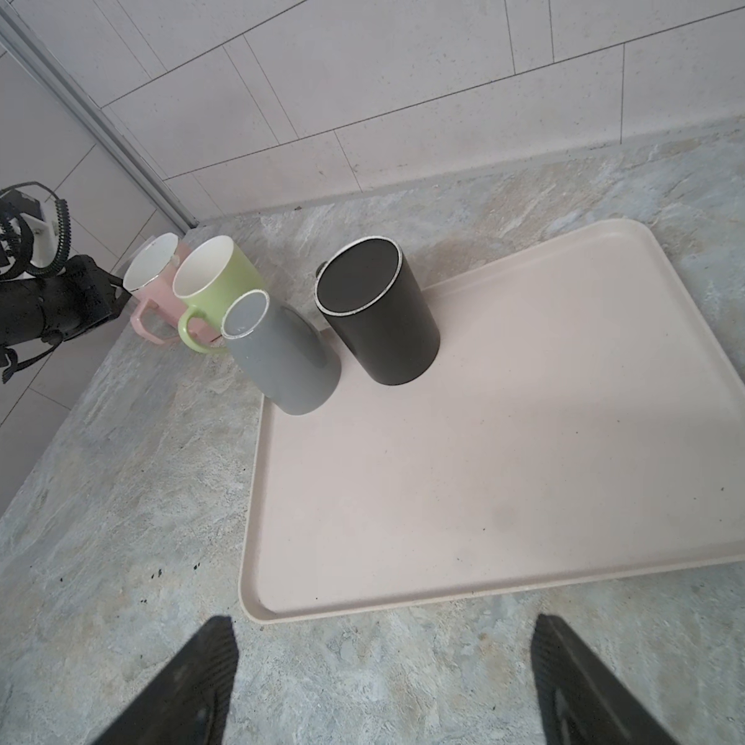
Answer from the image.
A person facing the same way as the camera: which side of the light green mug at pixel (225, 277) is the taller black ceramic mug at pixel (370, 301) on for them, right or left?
right
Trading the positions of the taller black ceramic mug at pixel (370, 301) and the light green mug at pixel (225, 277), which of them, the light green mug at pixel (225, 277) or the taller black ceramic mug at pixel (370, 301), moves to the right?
the light green mug
